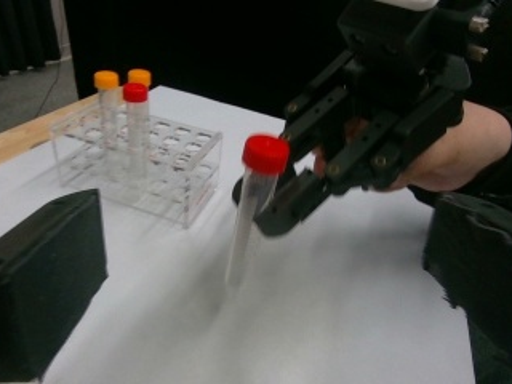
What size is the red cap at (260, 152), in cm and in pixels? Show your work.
Physical span ≈ 2.1 cm
Opposite edges: (244, 149), (287, 159)
Apparent span = √((287 - 244)² + (159 - 149)²) = 44 px
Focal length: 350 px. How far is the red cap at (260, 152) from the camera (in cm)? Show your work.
Depth = focal length × physical span / apparent span = 350 × 2.1 / 44 = 16.7 cm
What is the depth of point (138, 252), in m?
0.316
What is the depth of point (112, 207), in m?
0.361
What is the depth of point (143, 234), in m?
0.334
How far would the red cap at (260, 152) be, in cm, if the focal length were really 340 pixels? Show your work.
Depth = focal length × physical span / apparent span = 340 × 2.1 / 44 = 16.2 cm
